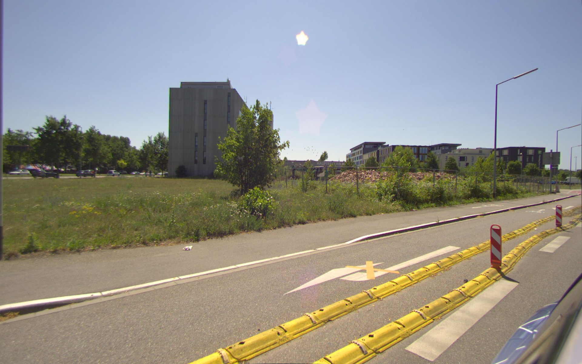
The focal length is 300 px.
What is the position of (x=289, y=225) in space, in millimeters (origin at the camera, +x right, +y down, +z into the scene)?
(84, 1318, 8845)

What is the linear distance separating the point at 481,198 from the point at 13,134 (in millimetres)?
96020

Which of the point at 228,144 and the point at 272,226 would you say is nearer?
the point at 272,226

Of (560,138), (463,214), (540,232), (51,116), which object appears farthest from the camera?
(51,116)

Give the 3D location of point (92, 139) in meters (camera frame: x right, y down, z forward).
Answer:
(-39.09, -7.63, 60.48)

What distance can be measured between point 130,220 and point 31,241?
3125mm

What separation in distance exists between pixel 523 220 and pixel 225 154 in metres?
13.9

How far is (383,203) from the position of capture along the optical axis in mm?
13039

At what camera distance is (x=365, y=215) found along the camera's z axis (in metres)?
11.2

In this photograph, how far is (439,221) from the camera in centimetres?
1033

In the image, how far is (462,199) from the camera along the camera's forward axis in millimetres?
17984

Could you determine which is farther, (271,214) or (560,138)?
(560,138)

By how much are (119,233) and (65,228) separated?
112cm

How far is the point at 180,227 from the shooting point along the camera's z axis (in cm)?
720

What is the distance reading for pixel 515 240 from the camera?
7533 millimetres

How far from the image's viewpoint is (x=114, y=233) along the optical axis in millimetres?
6351

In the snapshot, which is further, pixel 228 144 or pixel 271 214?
pixel 228 144

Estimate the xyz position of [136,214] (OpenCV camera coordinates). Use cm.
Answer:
(-478, 109, 955)

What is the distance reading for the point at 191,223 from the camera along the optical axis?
7.47 meters

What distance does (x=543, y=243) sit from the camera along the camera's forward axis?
282 inches

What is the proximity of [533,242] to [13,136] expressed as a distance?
97701 mm

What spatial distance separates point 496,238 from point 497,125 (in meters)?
18.6

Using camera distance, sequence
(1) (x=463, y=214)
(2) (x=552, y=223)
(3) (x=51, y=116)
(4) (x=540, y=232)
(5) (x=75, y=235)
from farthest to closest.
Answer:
(3) (x=51, y=116) → (1) (x=463, y=214) → (2) (x=552, y=223) → (4) (x=540, y=232) → (5) (x=75, y=235)
